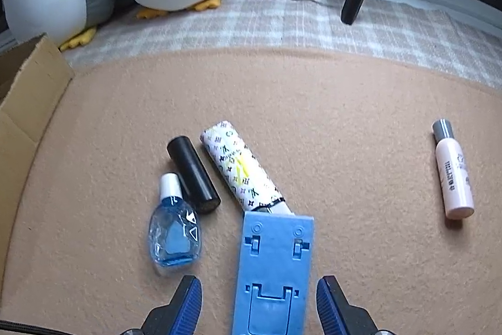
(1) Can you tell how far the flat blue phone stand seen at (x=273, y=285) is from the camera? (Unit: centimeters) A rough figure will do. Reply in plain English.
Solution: The depth of the flat blue phone stand seen at (x=273, y=285) is 14 cm.
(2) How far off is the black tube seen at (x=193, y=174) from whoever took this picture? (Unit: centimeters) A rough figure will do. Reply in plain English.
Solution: The distance from the camera to the black tube seen at (x=193, y=174) is 17 cm.
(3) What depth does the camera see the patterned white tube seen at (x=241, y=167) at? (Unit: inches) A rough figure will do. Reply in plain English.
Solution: The range from the camera to the patterned white tube seen at (x=241, y=167) is 7 in.
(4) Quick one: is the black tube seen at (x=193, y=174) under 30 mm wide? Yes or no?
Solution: Yes
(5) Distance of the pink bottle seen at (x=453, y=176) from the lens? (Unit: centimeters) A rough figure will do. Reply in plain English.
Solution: The pink bottle seen at (x=453, y=176) has a depth from the camera of 15 cm.
